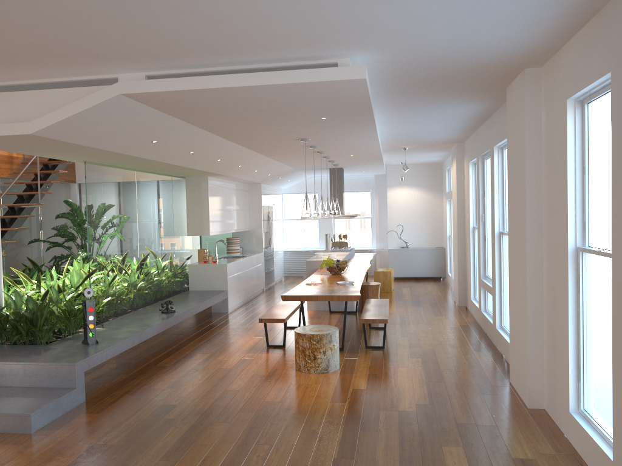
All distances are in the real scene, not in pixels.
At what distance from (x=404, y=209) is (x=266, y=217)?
3460 millimetres

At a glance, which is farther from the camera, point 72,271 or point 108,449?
point 72,271

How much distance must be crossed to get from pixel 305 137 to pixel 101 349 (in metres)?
3.26

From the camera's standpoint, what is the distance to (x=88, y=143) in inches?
188

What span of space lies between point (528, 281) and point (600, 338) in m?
1.01

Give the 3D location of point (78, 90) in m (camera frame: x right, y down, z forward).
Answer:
(-1.79, -1.10, 4.14)

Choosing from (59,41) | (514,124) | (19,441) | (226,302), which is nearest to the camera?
(59,41)

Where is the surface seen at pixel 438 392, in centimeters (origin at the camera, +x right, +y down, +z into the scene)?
(113, 141, 475)

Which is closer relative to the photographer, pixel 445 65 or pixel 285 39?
pixel 285 39

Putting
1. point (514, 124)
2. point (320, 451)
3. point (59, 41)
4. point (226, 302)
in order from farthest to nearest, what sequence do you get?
point (226, 302) > point (514, 124) > point (320, 451) > point (59, 41)

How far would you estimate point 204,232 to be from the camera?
894 centimetres

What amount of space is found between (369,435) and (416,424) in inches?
16.5

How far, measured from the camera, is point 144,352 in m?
6.42

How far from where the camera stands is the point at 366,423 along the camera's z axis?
4100 mm

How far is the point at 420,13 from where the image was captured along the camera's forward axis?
299cm

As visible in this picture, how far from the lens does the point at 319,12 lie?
9.62ft

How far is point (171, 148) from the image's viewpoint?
598 centimetres

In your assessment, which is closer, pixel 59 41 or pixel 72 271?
pixel 59 41

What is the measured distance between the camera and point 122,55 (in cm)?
362

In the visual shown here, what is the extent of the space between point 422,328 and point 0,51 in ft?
19.0

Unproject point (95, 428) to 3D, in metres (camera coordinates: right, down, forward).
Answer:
(-1.66, 1.51, 4.15)

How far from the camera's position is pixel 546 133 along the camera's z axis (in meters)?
4.10

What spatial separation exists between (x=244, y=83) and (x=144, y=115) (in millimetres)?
1238
